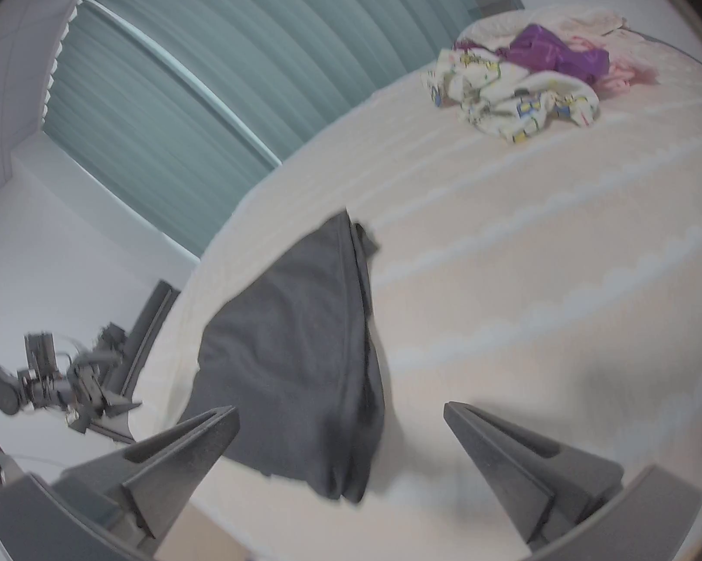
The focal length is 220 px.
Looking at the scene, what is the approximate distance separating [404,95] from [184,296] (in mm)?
1071

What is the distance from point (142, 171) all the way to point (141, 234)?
665 mm

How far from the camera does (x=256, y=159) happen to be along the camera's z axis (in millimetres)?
1498

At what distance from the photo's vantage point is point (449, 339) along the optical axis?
13.2cm

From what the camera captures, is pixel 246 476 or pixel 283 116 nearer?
pixel 246 476

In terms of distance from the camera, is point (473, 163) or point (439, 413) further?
point (473, 163)

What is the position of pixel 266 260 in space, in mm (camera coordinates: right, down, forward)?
(-154, -38, 395)

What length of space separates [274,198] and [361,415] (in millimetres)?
713

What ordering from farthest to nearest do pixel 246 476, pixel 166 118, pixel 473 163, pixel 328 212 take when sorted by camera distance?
pixel 166 118 → pixel 328 212 → pixel 473 163 → pixel 246 476

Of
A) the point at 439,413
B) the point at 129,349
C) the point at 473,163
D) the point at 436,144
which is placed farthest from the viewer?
the point at 129,349

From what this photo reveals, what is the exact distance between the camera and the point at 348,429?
0.121m

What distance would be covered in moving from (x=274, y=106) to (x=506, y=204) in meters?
1.637

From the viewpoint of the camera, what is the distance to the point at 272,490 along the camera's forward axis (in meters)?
0.123

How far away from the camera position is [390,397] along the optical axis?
0.427ft

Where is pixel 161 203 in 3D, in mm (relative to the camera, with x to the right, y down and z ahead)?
(-1815, -785, 1691)

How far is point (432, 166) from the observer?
0.252 metres

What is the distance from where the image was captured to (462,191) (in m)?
0.199

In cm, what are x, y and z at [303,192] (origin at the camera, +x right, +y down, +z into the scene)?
(-11.1, -20.9, 51.2)

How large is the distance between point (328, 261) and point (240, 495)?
238 mm

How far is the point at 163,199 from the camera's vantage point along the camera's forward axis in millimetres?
1665

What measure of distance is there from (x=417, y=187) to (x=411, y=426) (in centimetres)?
23.5

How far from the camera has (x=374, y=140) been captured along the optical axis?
1.443 feet

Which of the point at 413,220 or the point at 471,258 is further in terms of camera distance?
the point at 413,220
